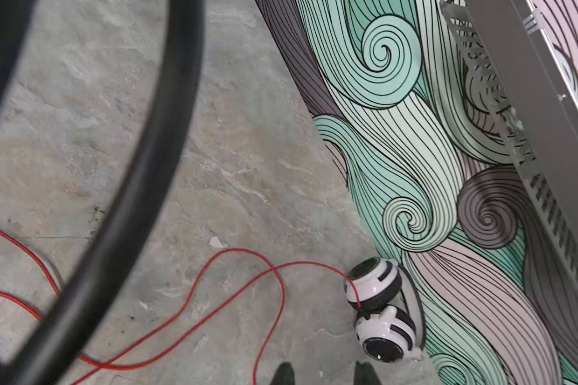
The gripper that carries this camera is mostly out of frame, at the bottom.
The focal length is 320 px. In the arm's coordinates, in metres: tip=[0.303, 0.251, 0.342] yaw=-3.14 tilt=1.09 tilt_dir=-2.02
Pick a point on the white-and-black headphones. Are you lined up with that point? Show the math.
White-and-black headphones: pixel (384, 312)
Spot straight below the gripper: (320, 379)
Offset right in the image ≈ 0.341 m
Offset up in the image ≈ 0.073 m
Image right, in the arm's axes = (cos(yaw), sin(yaw)) = (cos(-3.14), sin(-3.14)) = (-1.000, -0.002)
Image up, in the arm's axes = (-sin(yaw), cos(yaw)) = (0.002, -1.000)
Move = offset right × image right + offset up × image up = 0.341 × (-1.000, -0.002) + 0.073 × (0.002, -1.000) = (-0.341, -0.074) m
Target = tip + move = (0.303, 0.251) + (-0.341, -0.074) = (-0.038, 0.177) m
Length of the move = √((-0.341)² + (-0.074)²) = 0.349 m
Lined up (within 0.02 m)? 0.349 ≥ 0.02, so no
